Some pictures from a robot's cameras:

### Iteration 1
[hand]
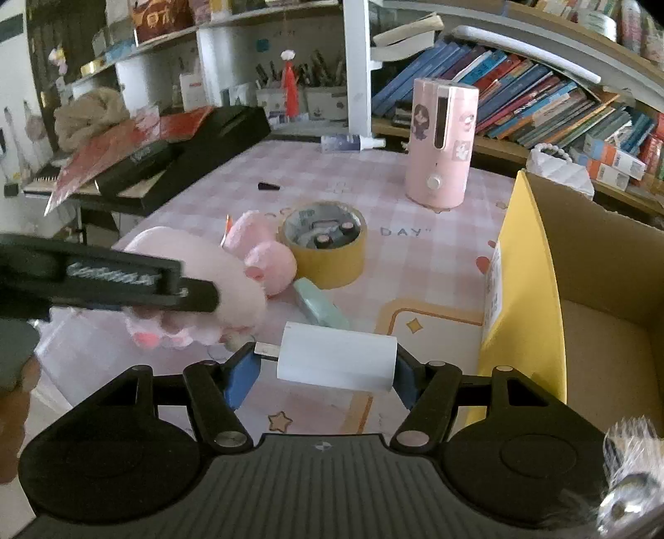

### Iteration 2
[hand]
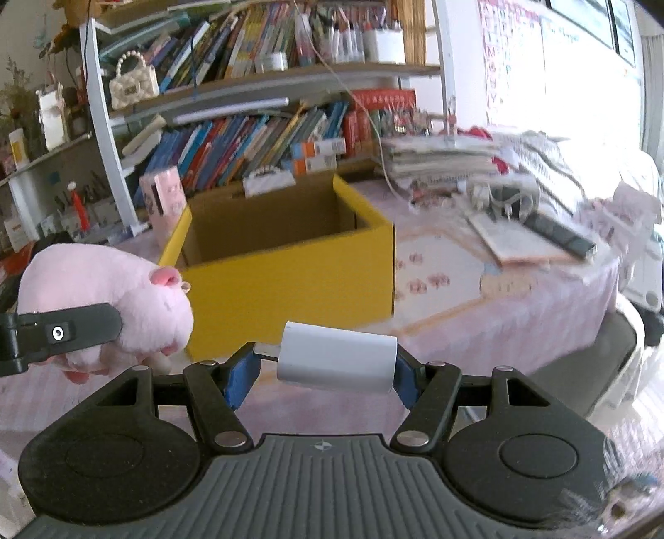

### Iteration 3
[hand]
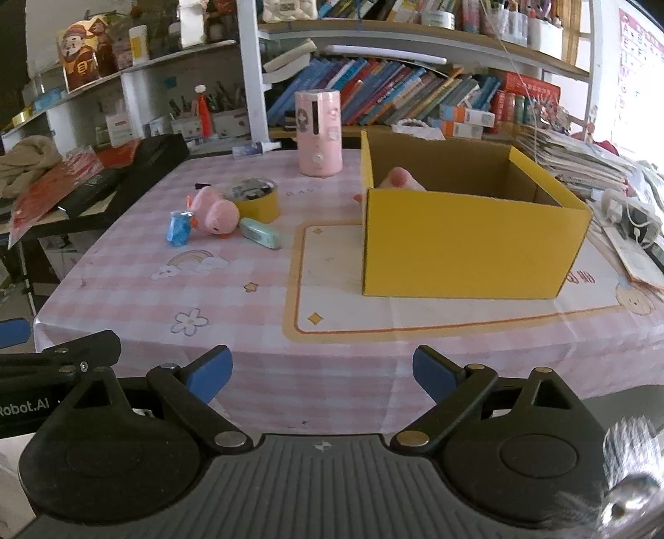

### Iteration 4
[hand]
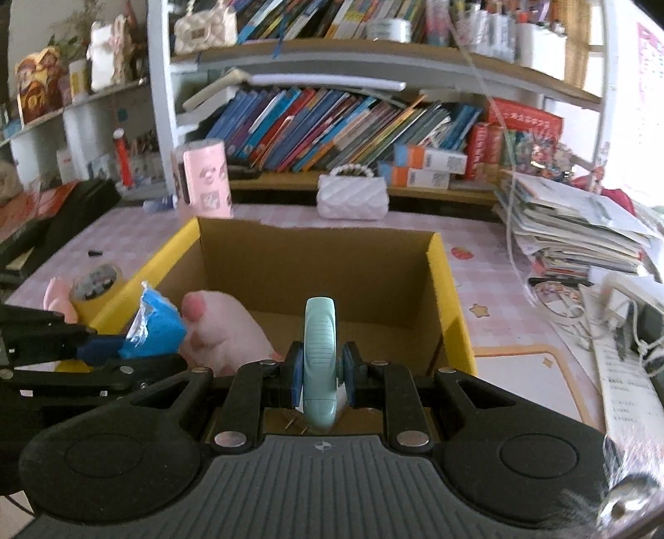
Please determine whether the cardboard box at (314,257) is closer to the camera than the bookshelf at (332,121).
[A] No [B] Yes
[B]
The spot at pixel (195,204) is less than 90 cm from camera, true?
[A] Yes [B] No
[A]
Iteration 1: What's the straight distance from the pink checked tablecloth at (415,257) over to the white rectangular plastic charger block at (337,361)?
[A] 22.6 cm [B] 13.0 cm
[A]
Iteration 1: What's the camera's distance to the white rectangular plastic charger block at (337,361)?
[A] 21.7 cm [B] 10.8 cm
[B]
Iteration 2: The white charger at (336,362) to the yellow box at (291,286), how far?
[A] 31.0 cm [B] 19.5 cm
[B]
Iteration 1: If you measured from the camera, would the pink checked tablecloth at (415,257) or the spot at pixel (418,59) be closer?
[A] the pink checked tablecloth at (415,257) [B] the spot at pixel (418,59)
[A]
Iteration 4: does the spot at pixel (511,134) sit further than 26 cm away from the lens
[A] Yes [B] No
[A]
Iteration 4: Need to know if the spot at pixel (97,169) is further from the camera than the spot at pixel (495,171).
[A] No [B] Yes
[B]
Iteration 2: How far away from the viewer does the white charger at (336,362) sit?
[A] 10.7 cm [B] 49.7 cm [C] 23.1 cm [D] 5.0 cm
[A]
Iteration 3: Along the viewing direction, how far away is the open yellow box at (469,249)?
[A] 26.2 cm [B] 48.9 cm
[A]
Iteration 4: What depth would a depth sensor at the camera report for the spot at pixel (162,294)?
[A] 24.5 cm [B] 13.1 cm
[A]
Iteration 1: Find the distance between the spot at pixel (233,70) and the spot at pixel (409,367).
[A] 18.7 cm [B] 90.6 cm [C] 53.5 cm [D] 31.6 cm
[B]
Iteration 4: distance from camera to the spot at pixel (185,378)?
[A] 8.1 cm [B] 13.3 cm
[A]
